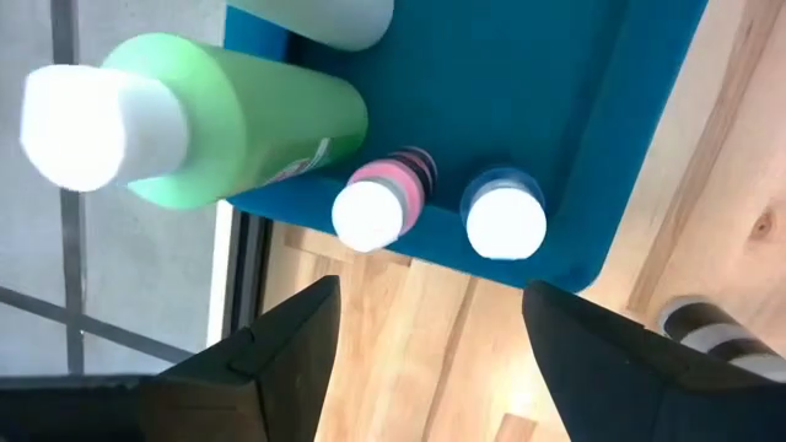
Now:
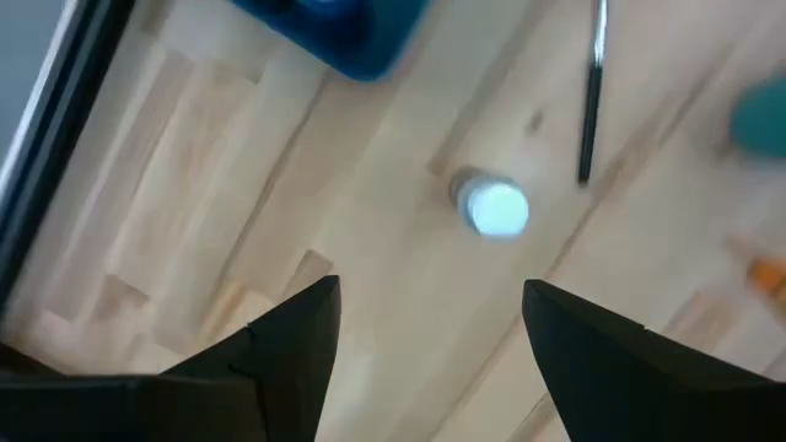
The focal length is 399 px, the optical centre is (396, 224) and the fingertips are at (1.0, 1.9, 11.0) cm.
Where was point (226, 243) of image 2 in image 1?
[417, 424]
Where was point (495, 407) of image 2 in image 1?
out of view
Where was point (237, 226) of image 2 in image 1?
[424, 406]
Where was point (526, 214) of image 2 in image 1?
out of view
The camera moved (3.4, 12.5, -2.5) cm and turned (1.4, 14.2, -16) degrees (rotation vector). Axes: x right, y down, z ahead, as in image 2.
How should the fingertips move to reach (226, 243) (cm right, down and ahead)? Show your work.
Same point in image 1: (417, 424)
Lens distortion: small
Without the rotation = (417, 424) rotated by (-1.4, -14.2, 16) degrees = (257, 428)
Disparity in y = 428 - 243 = 185 px
Pixels from centre = 428 - 224 = 204 px
Depth = (focal length × move down - pixels from centre × move ahead) / disparity = (399 × 12.5 - 204 × (-2.5)) / 185 = (4987.5 - (-510)) / 185 = 5497.5 / 185 = 29.7 cm
Right of the camera = (x - centre x) × depth / focal length = (226 - 396) × 29.7 / 399 = -12.7 cm
Down from the camera = (y - centre y) × depth / focal length = (243 - 224) × 29.7 / 399 = 1.4 cm
Offset = (right, down, depth) - fingertips = (-12.7, 1.4, 29.7) - (1.0, 1.9, 11.0) = (-13.7, -0.5, 18.7) cm
Between the fingers? no
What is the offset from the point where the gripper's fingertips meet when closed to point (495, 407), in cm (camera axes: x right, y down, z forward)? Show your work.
Same point in image 1: out of view, so can't triangulate
Depth by eye ≈ 32.0 cm
Right of the camera = (x - centre x) × depth / focal length = (495 - 396) × 32.0 / 399 = 7.9 cm
Down from the camera = (y - centre y) × depth / focal length = (407 - 224) × 32.0 / 399 = 14.7 cm
Offset = (right, down, depth) - fingertips = (7.9, 14.7, 32.0) - (1.0, 1.9, 11.0) = (6.9, 12.8, 21.0) cm
Between the fingers? no
